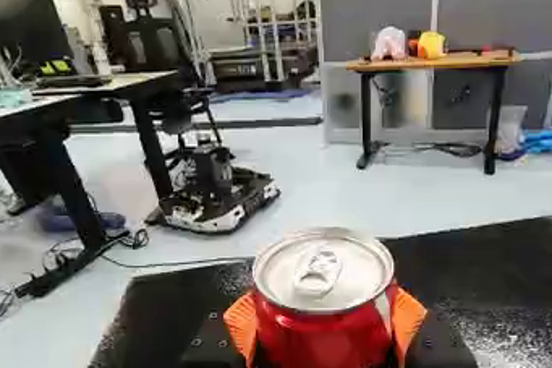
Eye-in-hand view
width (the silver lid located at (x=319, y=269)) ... 5.5 cm
